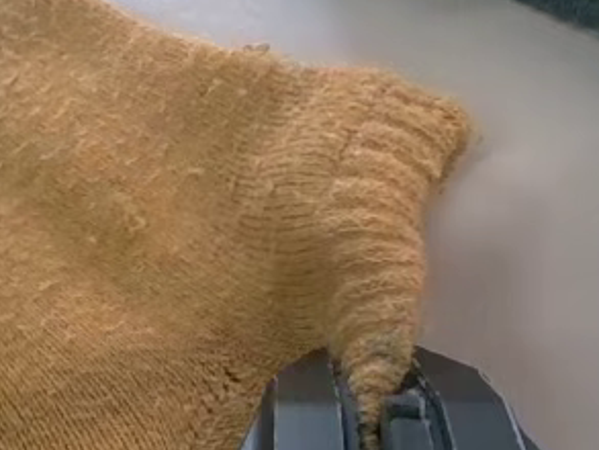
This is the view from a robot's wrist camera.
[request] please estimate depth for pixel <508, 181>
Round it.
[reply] Around 5 inches
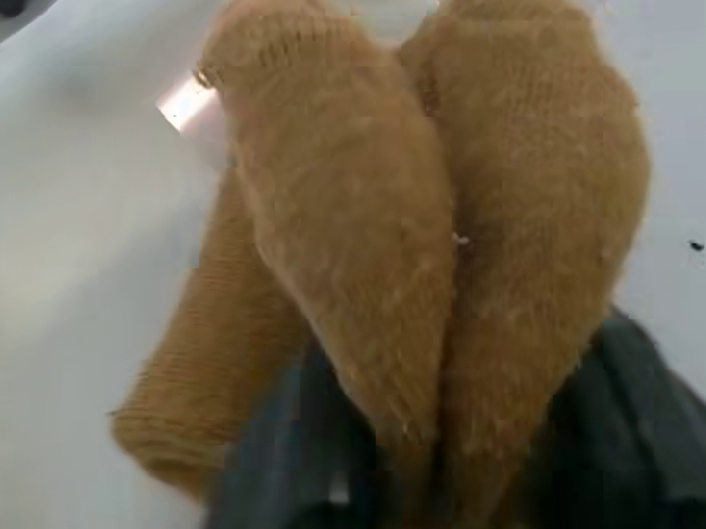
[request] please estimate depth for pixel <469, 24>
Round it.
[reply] Around 3 inches
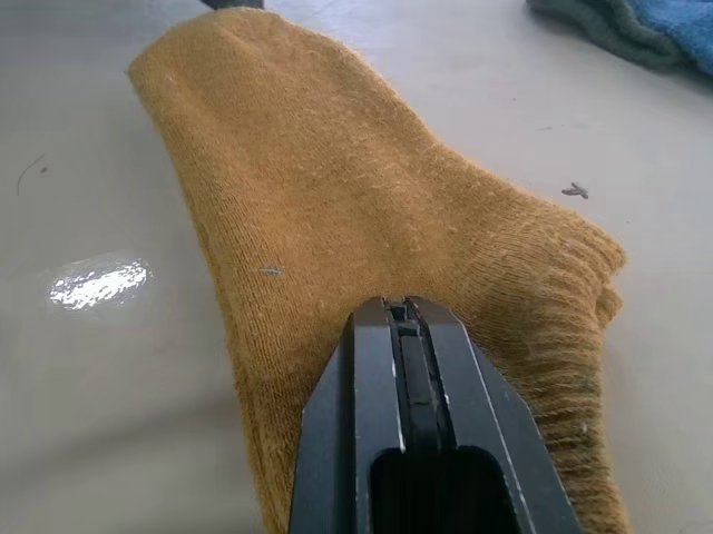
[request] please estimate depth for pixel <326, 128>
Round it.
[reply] Around 5 inches
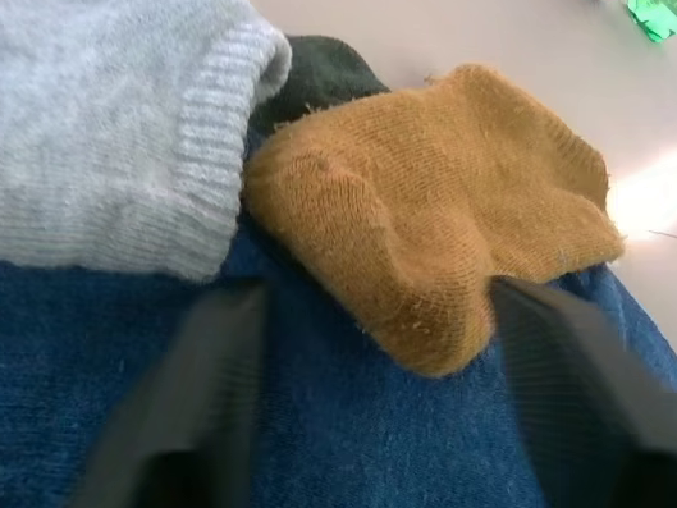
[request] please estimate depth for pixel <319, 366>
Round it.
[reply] Around 4 inches
